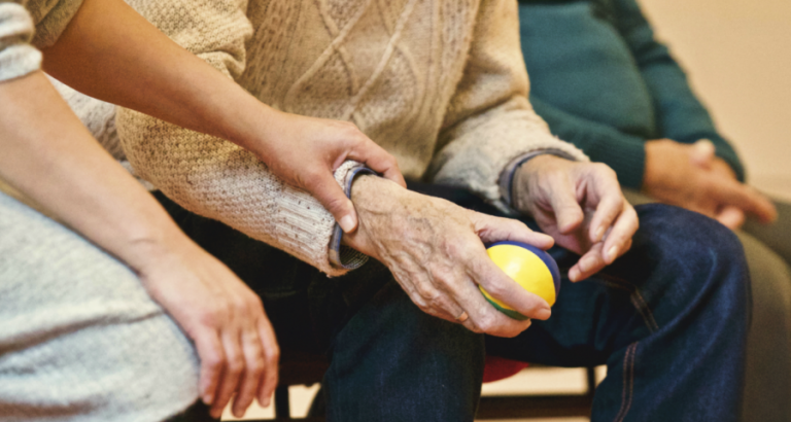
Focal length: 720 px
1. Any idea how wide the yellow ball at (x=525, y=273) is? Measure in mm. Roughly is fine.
about 65 millimeters
